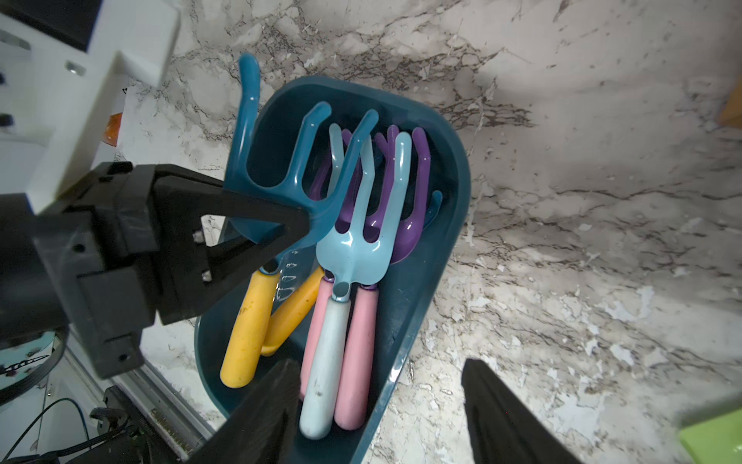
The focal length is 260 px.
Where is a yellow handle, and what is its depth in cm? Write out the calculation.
Location: (251, 324)
Edges: (232, 387), (265, 274)
Apparent size = sqrt((265 - 232)**2 + (387 - 274)**2) = 118 px
True size ~ 8.2 cm
Distance from the camera = focal length * true size / apparent size = 260 * 8.2 / 118 = 18.1 cm
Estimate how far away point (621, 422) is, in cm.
15.6
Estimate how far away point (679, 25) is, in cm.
14.9
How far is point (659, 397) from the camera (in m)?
0.15
